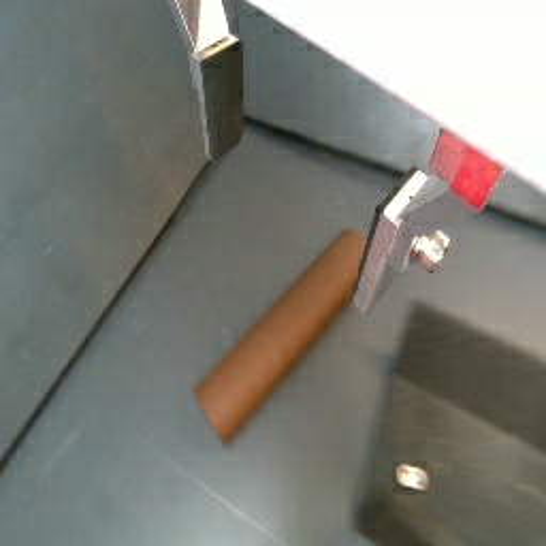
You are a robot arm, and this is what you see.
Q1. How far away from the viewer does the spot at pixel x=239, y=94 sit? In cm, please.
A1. approx. 15.9 centimetres

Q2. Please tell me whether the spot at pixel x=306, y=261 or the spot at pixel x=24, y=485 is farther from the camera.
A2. the spot at pixel x=306, y=261

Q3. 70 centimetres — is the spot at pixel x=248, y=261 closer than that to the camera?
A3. yes

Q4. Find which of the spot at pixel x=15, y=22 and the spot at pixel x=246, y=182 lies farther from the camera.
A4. the spot at pixel x=246, y=182

